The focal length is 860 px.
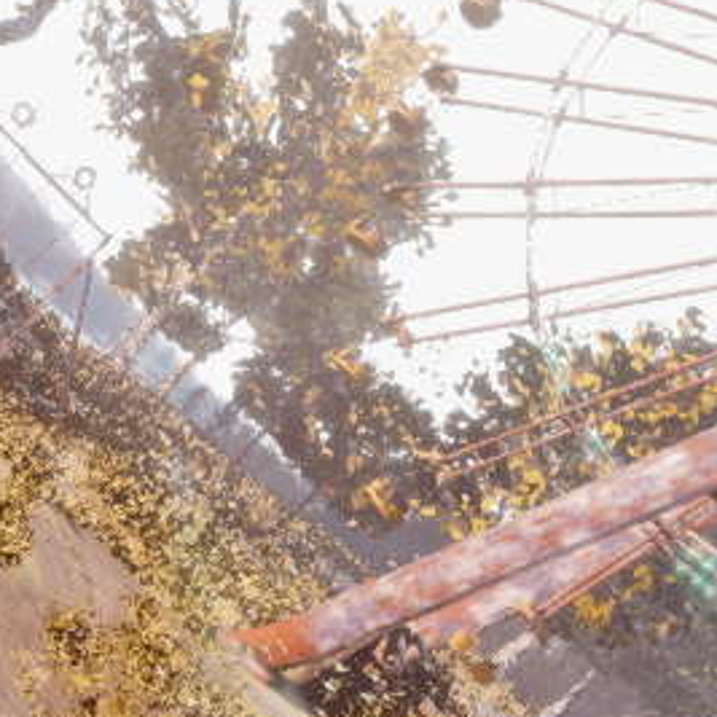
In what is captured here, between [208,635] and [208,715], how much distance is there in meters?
5.72

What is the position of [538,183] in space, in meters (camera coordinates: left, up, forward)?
(-5.82, 5.99, 32.84)

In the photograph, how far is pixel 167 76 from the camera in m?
45.5

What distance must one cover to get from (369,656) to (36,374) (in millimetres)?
17697

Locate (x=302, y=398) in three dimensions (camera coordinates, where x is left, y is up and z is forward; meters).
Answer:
(4.62, -3.10, 64.40)

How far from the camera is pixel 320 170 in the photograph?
57371 mm

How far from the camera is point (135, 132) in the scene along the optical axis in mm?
63826

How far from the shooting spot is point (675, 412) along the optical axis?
39179 mm

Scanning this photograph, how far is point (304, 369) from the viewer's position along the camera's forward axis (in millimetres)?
60540

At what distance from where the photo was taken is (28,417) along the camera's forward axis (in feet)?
88.8

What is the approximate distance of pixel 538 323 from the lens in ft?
108

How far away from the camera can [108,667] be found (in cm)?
1324

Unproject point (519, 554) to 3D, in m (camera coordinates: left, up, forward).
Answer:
(-4.07, -5.38, 24.57)

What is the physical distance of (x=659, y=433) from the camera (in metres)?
40.1

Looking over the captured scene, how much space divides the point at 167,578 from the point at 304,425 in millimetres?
26150
